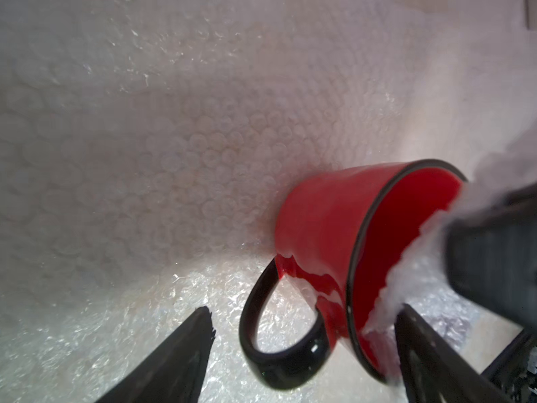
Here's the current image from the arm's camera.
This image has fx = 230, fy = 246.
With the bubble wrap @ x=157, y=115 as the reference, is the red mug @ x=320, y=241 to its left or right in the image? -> Right
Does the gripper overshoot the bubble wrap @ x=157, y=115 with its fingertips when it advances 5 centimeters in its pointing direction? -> No
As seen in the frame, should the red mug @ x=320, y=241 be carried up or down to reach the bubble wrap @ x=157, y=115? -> Up
